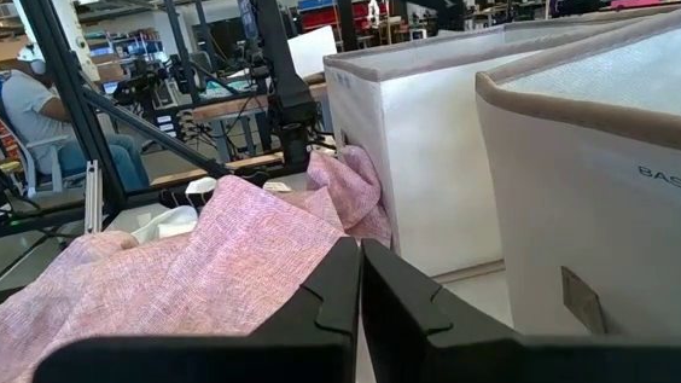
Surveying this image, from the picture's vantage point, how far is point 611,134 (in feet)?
0.45

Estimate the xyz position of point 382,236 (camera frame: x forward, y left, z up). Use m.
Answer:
(0.375, -0.039, -0.043)

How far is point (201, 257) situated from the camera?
287 mm

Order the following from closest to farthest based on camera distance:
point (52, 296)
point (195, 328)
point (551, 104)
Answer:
point (551, 104) → point (195, 328) → point (52, 296)

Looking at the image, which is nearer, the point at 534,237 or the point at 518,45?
the point at 534,237

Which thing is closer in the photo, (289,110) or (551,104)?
(551,104)

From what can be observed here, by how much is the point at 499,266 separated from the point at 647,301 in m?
0.28

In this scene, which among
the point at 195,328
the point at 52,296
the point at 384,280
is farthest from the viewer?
the point at 52,296

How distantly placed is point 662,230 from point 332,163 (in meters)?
0.26

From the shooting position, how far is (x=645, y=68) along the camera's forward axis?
238 millimetres

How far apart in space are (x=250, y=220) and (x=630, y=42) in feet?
0.90

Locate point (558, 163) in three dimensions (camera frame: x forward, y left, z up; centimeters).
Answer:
(17.8, -9.7, 1.2)

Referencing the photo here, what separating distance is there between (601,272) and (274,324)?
0.17 metres

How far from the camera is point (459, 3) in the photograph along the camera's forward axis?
430 millimetres

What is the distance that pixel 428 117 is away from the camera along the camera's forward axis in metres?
0.34

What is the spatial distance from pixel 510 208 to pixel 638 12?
0.33 metres

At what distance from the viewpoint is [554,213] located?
7.69 inches

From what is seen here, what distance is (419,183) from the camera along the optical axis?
0.36 metres

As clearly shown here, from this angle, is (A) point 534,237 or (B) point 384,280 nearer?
(B) point 384,280

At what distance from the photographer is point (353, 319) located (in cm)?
6.4

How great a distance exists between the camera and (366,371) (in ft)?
1.00

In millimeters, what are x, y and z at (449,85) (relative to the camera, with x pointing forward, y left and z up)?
(326, -90, 88)

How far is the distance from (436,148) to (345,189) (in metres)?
0.09
